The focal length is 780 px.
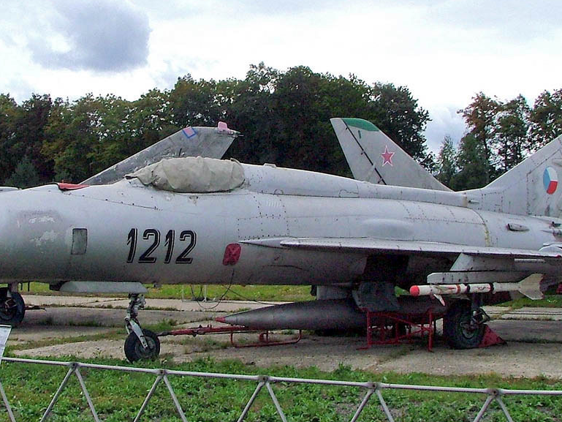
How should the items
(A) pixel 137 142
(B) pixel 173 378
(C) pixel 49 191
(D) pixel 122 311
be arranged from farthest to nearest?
(A) pixel 137 142
(D) pixel 122 311
(C) pixel 49 191
(B) pixel 173 378

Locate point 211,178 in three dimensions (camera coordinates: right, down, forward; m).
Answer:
(-1.04, -0.48, 11.76)

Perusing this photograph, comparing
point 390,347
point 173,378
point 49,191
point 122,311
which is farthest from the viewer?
point 122,311

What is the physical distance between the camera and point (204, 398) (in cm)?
777

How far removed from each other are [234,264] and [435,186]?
576 cm

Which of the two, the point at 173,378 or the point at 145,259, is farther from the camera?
the point at 145,259

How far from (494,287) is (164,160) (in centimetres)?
566

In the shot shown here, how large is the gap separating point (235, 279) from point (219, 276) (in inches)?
14.6

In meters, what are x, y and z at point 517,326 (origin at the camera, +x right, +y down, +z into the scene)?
(4.83, 2.36, 16.04)

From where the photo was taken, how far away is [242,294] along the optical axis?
24147 millimetres

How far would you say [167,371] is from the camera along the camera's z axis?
19.0 feet

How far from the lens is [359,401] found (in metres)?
7.82

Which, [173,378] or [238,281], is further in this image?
[238,281]

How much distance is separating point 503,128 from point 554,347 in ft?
150

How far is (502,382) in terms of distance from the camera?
911cm

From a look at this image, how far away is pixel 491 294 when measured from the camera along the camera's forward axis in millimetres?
12849

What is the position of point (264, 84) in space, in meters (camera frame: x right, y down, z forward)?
(-1.02, -7.99, 49.67)

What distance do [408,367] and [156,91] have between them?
1782 inches

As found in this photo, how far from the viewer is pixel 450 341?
12.7m

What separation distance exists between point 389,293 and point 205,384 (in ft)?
18.0

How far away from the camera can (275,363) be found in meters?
11.1

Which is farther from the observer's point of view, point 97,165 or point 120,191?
point 97,165

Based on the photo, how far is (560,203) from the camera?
16.5 meters
